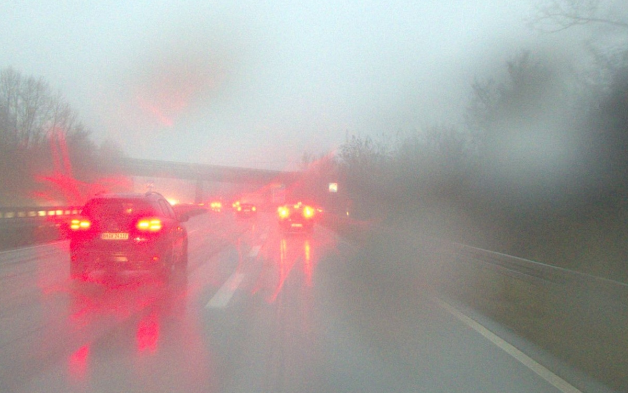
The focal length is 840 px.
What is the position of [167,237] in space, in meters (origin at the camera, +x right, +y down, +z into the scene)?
(-2.54, 0.67, 14.63)

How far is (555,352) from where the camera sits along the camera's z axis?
361 inches

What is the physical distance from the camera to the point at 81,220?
47.0 ft

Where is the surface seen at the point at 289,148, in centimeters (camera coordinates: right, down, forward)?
(-183, -342, 6373)

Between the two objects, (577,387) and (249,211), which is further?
(249,211)

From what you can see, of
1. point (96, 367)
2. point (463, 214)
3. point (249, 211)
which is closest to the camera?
point (96, 367)

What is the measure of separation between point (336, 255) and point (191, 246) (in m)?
49.5

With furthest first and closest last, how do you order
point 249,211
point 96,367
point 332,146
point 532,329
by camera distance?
point 249,211
point 332,146
point 96,367
point 532,329

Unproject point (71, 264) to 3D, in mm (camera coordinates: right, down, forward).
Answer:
(-4093, 1086, 14291)

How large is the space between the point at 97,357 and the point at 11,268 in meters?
2.03

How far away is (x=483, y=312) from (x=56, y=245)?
718 cm

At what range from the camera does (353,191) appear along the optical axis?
209ft

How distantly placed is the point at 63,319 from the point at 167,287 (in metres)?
1.81

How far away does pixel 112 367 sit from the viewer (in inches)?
562

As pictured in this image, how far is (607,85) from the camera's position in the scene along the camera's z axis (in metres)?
19.8

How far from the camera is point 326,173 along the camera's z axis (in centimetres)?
6392

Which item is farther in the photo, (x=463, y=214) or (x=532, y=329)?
(x=463, y=214)

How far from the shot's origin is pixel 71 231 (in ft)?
47.1

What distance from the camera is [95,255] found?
14.4 meters

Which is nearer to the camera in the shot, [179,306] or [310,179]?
[179,306]

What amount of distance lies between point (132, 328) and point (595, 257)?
16.4 meters

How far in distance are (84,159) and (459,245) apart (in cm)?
3487

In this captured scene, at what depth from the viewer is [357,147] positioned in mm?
63700
